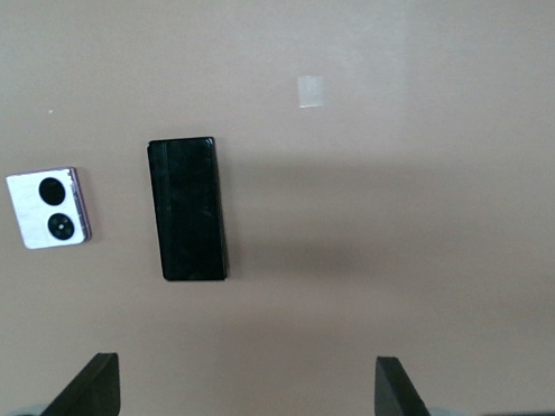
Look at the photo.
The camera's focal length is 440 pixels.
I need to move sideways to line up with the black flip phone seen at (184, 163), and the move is 87 mm to the left.
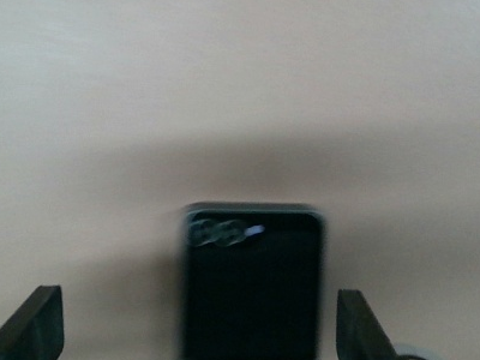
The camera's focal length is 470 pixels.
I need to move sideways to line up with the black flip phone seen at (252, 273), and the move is 21 mm to the right.
